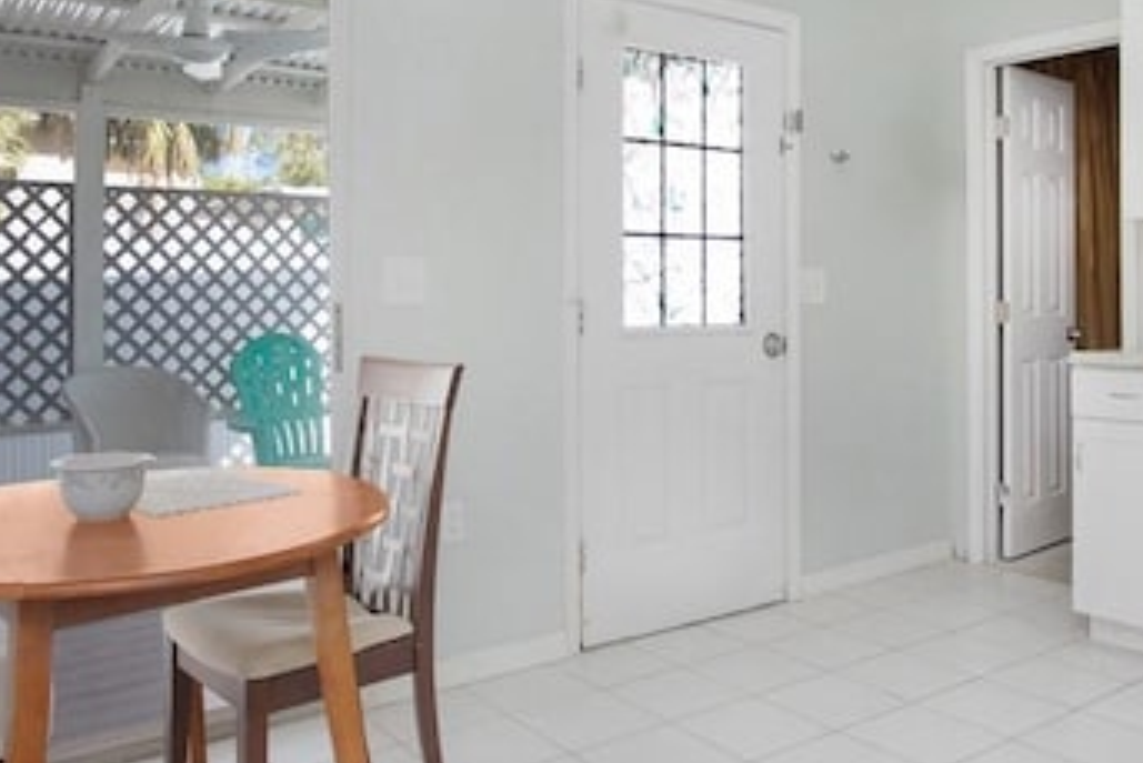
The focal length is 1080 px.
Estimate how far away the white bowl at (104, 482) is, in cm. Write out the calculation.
Endpoints: (53, 464), (153, 464)
Physical size ≈ 17.5 cm
Apparent size = 153 - 53 = 100 px
Distance = focal length * physical size / apparent size = 1080 * 17.5 / 100 = 189.0 cm
